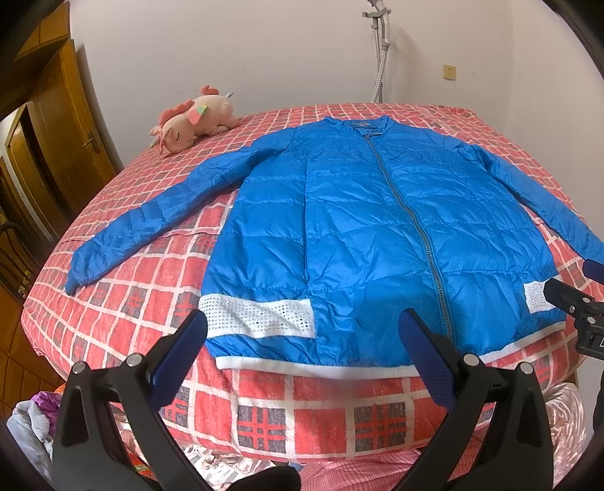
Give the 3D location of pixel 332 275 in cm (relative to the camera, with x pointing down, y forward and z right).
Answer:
(2.5, 21.8, 2.8)

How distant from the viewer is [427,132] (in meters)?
0.46

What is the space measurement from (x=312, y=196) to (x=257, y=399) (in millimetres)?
245

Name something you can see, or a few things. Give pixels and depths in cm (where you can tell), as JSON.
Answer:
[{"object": "quilted blue zip-up jacket", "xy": [359, 227], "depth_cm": 24.2}, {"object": "red-and-white checked sheet", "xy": [125, 302], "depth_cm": 23.7}, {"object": "brown wooden door", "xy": [57, 125]}, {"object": "pink plush unicorn toy", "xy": [193, 121], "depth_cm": 58.4}]

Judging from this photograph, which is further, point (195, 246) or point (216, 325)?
point (195, 246)

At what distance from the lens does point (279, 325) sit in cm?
17.6

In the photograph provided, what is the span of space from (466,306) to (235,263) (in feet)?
0.72

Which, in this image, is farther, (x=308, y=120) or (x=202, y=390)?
(x=308, y=120)

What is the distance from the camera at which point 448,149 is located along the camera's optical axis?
0.39m

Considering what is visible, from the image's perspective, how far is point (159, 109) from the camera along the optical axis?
108.5 cm

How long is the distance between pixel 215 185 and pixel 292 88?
102.5 cm

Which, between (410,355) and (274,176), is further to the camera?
(274,176)

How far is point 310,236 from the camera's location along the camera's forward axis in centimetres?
25.6

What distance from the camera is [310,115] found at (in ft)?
2.22

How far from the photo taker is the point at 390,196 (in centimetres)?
28.5

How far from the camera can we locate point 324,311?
0.19 metres

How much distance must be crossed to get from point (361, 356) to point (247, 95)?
4.429 ft

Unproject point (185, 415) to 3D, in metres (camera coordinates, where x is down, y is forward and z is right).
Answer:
(0.148, 0.147, -0.104)
